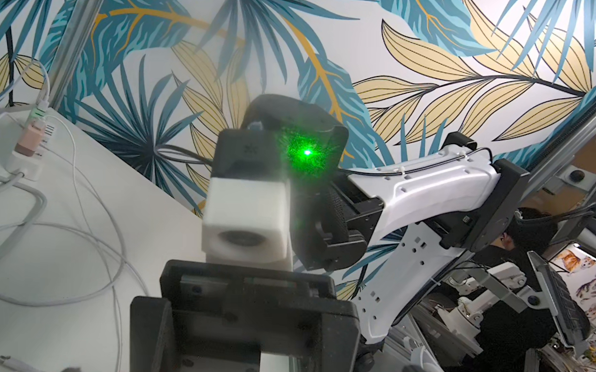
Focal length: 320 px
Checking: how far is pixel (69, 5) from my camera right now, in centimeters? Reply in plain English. From where the picture was taken, pixel (69, 5) is about 62.2 cm away.
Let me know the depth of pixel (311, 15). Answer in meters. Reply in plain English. Pixel (311, 15) has a depth from the camera of 0.712 m.
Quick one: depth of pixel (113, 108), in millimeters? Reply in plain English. In camera coordinates, pixel (113, 108) has a depth of 734 mm.
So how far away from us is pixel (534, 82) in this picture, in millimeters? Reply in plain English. In this image, the depth of pixel (534, 82) is roughly 792 mm.
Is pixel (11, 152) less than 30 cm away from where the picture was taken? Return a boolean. false
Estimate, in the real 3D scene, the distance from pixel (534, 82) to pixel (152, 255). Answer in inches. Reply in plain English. The distance from pixel (534, 82) to pixel (152, 255) is 33.6 in.
